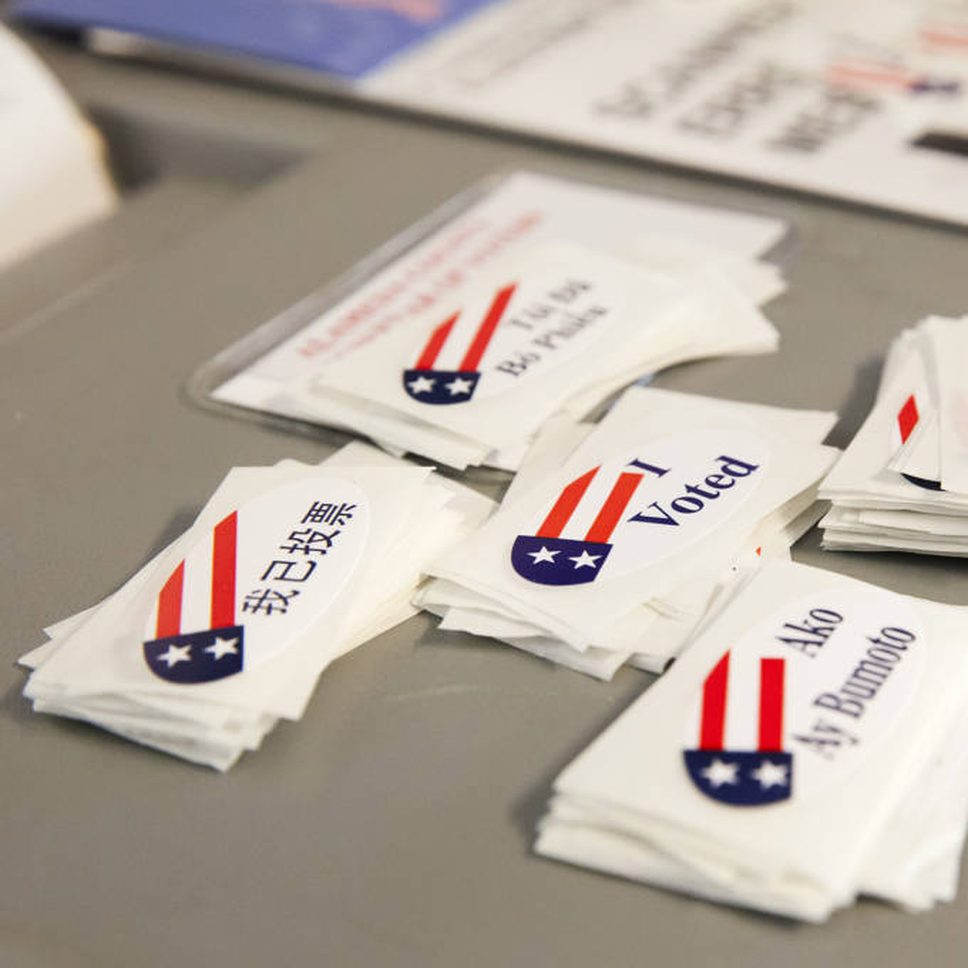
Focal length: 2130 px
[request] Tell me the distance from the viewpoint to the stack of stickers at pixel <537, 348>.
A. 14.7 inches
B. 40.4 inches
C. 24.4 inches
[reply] A.
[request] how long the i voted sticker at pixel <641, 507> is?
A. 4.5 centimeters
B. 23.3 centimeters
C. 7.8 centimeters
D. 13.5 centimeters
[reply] A.
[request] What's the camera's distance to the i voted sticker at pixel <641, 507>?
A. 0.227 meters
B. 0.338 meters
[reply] B.
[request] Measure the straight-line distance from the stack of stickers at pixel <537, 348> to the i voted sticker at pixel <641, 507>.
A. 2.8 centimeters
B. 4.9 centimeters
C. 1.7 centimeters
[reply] B.
